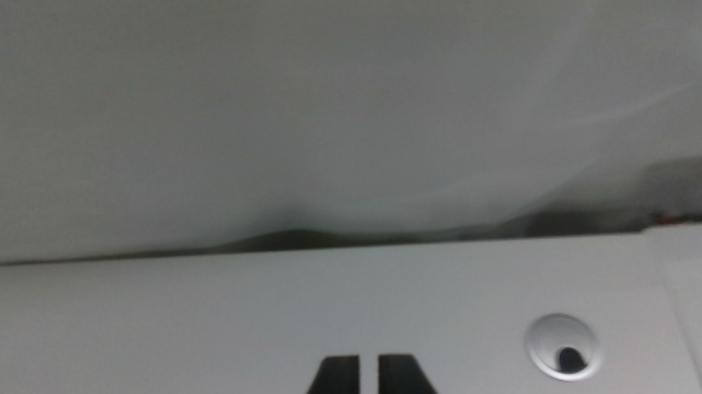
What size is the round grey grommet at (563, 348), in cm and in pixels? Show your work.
Real size ≈ 5.4 cm
Edge pixels: (547, 315), (578, 378)
Size in pixels = √((578 - 547)² + (378 - 315)²) = 70 px
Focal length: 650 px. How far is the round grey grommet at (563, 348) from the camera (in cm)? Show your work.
Depth = focal length × real size / size in pixels = 650 × 5.4 / 70 = 50.1 cm
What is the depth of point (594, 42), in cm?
44.6
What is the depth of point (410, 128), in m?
0.483
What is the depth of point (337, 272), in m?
0.544
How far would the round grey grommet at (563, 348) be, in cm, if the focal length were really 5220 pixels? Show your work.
Depth = focal length × real size / size in pixels = 5220 × 5.4 / 70 = 402.7 cm
